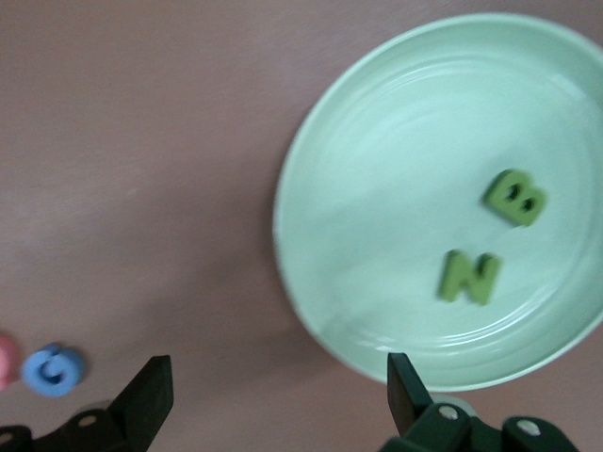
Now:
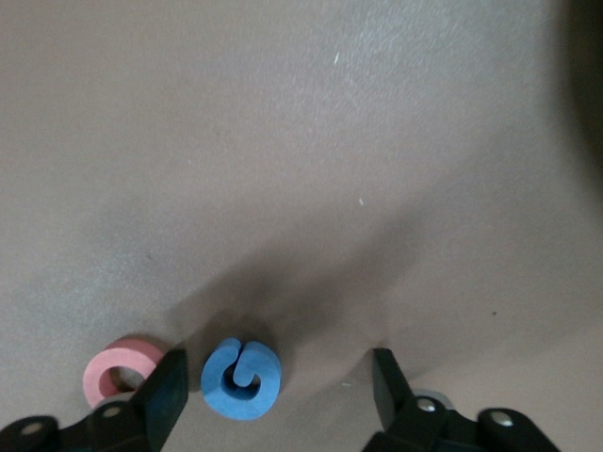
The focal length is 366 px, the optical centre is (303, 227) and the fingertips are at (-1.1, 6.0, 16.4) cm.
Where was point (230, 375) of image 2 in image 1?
[40, 370]
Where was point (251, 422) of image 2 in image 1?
[56, 398]
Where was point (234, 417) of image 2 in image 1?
[44, 395]
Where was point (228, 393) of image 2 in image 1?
[39, 380]
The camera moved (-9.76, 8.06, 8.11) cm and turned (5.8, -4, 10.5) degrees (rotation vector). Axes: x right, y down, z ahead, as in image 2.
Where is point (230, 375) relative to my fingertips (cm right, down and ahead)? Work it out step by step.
Match in image 1: (40, 370)
Lens distortion: small
With the camera's turn undone = (40, 370) rotated by (-5.8, 4, -10.5) degrees = (98, 451)
Disparity in x = 98 - 230 = -132 px
Pixels from centre = 98 - 303 = -205 px
Depth = (focal length * move right - pixels from centre * move ahead) / disparity = (366 * (-9.76) - (-205) * 8.11) / (-132) = (-3572.16 - (-1662.55)) / (-132) = -1909.61 / (-132) = 14.5 cm
Right of the camera = (x - centre x) * depth / focal length = (230 - 303) * 14.5 / 366 = -2.9 cm
Down from the camera = (y - centre y) * depth / focal length = (375 - 227) * 14.5 / 366 = 5.9 cm
From the fingertips = (right, down, depth) - fingertips = (-2.9, 5.9, 14.5) - (-1.1, 6.0, 16.4) = (-1.8, -0.1, -1.9) cm
Between the fingers? yes
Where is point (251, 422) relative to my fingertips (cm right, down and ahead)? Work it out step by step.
Match in image 1: (56, 398)
Lens distortion: small
With the camera's turn undone = (56, 398) rotated by (-5.8, 4, -10.5) degrees = (117, 479)
Disparity in x = 117 - 251 = -134 px
Pixels from centre = 117 - 303 = -186 px
Depth = (focal length * move right - pixels from centre * move ahead) / disparity = (366 * (-9.76) - (-186) * 8.11) / (-134) = (-3572.16 - (-1508.46)) / (-134) = -2063.7 / (-134) = 15.4 cm
Right of the camera = (x - centre x) * depth / focal length = (251 - 303) * 15.4 / 366 = -2.2 cm
Down from the camera = (y - centre y) * depth / focal length = (422 - 227) * 15.4 / 366 = 8.2 cm
From the fingertips = (right, down, depth) - fingertips = (-2.2, 8.2, 15.4) - (-1.1, 6.0, 16.4) = (-1.1, 2.2, -1.0) cm
Between the fingers? no
